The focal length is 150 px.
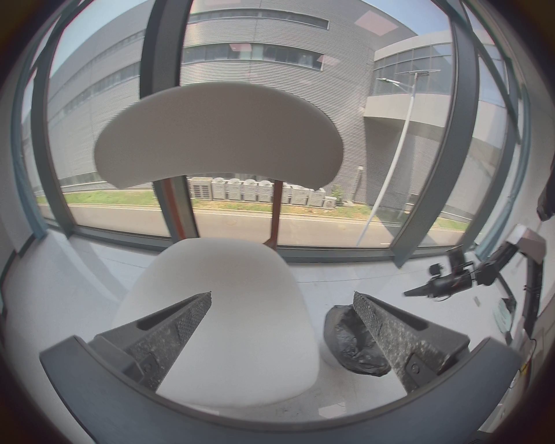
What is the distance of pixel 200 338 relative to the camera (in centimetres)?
19.8

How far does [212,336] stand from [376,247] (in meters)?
1.087

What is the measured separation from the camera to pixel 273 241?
1.554 feet

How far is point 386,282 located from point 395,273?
14.6cm

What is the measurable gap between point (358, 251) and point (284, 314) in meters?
0.858

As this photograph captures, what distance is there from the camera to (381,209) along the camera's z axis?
0.757m

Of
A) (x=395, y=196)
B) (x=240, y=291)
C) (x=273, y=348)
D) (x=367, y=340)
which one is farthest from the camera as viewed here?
(x=395, y=196)

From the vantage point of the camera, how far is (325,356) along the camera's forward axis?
1.583 ft

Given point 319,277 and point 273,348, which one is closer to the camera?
point 273,348

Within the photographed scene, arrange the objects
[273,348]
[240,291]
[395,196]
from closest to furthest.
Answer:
[273,348] → [240,291] → [395,196]

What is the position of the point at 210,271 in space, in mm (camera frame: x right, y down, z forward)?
(-147, 108, 307)

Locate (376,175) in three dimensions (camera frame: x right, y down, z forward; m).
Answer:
(0.482, -0.227, 0.631)

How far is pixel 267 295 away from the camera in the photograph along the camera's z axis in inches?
11.17

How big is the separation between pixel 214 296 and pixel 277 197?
0.927 ft

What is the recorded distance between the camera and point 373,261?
0.931 metres

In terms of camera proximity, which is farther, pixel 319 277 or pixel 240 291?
pixel 319 277

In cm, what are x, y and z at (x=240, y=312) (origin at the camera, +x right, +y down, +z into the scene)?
(-6.7, 16.5, 24.8)

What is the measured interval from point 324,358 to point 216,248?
621 mm

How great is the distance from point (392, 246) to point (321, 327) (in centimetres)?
77.2

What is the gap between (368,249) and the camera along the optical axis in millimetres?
941

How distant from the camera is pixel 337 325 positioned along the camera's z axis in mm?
406

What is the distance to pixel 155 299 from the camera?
0.746 feet

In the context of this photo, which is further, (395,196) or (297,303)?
(395,196)
